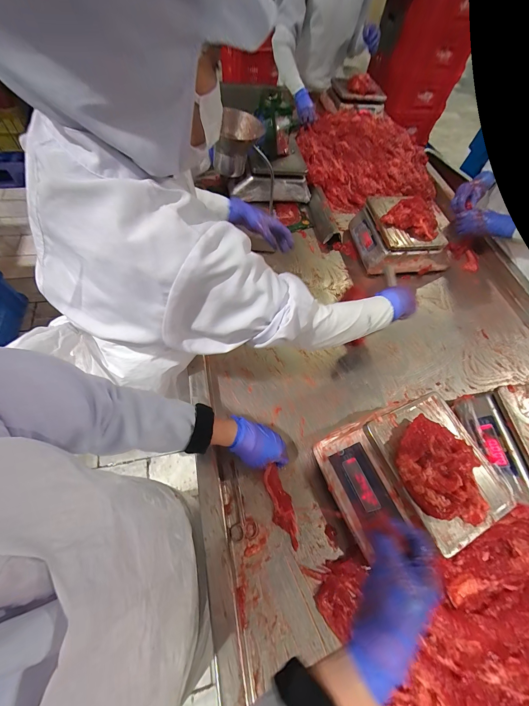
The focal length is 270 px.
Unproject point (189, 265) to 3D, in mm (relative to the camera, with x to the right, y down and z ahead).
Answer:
(-87, -101, 321)

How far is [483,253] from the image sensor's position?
0.908m

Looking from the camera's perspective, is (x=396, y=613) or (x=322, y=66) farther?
(x=322, y=66)

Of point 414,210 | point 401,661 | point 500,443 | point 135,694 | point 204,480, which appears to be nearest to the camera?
point 135,694

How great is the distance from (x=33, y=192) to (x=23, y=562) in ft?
1.333

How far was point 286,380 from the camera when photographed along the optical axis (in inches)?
25.21

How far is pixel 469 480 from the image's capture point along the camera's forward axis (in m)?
0.406

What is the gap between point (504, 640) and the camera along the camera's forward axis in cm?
40.6

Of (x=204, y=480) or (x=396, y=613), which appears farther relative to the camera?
(x=204, y=480)

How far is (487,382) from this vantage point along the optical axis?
2.293 ft

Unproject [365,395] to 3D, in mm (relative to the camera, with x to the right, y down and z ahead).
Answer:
(242, 103, 655)

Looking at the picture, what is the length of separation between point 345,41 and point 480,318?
4.616 ft

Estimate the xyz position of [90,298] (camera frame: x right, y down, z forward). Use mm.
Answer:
(-247, -77, 392)

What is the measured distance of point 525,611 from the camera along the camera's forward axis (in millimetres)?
423

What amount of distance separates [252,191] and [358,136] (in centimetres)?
51.3

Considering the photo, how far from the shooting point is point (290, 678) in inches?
10.49

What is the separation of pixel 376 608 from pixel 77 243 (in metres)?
0.524

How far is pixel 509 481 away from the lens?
0.531 m

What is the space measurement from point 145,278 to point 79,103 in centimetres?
15.7

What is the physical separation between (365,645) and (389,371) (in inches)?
21.29

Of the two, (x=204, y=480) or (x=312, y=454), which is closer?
(x=204, y=480)

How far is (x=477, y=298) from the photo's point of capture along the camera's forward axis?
0.833m

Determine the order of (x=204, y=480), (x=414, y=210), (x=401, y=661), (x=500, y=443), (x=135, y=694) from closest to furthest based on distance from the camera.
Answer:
1. (x=135, y=694)
2. (x=401, y=661)
3. (x=204, y=480)
4. (x=500, y=443)
5. (x=414, y=210)
